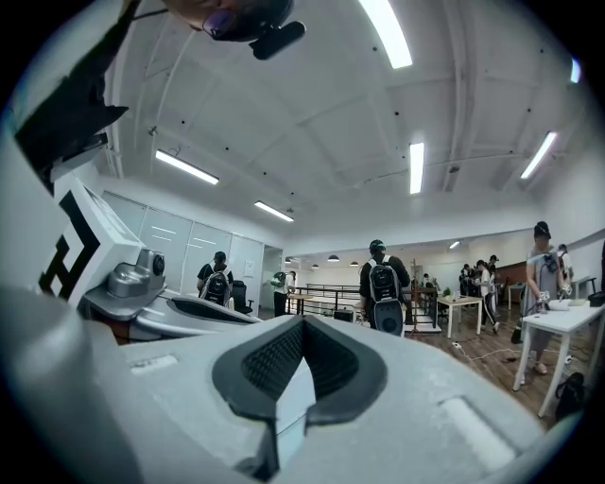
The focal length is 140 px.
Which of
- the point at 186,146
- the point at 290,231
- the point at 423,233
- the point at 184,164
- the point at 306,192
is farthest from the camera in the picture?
the point at 290,231

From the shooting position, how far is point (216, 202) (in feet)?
11.26

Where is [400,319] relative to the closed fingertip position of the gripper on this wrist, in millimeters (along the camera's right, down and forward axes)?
(1002, 745, 1099)

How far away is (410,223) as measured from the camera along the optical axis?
122.80 inches

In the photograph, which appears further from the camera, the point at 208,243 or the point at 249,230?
the point at 249,230

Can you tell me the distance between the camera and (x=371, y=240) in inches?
144.08

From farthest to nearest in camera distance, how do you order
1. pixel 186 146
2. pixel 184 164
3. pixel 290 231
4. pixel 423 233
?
pixel 290 231
pixel 423 233
pixel 186 146
pixel 184 164

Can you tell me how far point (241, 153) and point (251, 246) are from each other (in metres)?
2.57

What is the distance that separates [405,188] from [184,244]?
5.62 m

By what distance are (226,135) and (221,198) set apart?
69.95 inches

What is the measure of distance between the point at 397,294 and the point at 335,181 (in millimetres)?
3040

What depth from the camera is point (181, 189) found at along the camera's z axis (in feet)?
8.89

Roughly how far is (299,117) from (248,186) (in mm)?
2322

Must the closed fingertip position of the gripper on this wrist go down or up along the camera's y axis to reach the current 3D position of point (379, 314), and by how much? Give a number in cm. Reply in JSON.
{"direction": "down", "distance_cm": 71.7}

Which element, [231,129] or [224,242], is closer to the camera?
[231,129]

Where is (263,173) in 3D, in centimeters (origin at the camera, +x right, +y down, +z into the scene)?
(-102.3, -174.4, 329.2)

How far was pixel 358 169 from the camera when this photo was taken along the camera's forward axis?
295.0 cm

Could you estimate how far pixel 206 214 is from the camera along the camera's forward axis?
125.77 inches

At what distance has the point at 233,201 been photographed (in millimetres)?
3826

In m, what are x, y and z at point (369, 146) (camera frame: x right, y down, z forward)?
(1.263, -1.868, 2.324)

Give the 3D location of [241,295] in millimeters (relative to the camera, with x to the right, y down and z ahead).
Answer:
(-1514, 1270, 3175)

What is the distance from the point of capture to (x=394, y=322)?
4.032 ft

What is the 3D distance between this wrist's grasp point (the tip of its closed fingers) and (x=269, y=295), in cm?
496.7

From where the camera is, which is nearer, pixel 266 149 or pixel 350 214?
pixel 266 149

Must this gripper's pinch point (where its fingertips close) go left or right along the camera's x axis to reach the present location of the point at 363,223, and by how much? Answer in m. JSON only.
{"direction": "right", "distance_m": 1.704}

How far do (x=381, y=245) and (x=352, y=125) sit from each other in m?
2.06

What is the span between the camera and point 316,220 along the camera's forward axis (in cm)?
485.0
